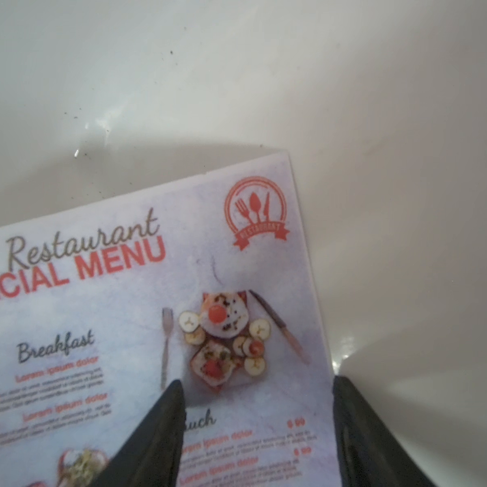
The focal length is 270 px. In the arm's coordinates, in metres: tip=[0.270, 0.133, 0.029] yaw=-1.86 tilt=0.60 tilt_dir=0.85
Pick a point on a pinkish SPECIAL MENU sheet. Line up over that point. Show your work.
Pinkish SPECIAL MENU sheet: pixel (78, 307)
Going straight down, the gripper lands at: (263, 395)
Gap right in the picture ≈ -0.054 m
Gap up in the picture ≈ 0.029 m
Picture right, in the arm's axes = (cos(yaw), sin(yaw)) = (cos(-1.86), sin(-1.86)) = (-0.285, -0.958)
Picture up, in the arm's axes = (-sin(yaw), cos(yaw)) = (0.958, -0.285)
Move = gap right × picture right + gap up × picture up = -0.054 × (-0.285, -0.958) + 0.029 × (0.958, -0.285) = (0.043, 0.043) m
Target = tip + move = (0.270, 0.133) + (0.043, 0.043) = (0.313, 0.176) m
Length of the move = √(0.043² + 0.043²) = 0.061 m
Lined up before the move (within 0.02 m)? 0.061 ≥ 0.02, so no
